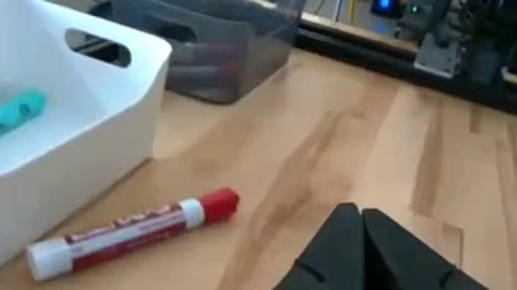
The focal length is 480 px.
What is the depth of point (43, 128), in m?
0.339
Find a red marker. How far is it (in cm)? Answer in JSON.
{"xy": [64, 255], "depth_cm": 23.4}
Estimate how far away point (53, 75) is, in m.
0.357
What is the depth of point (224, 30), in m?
0.403
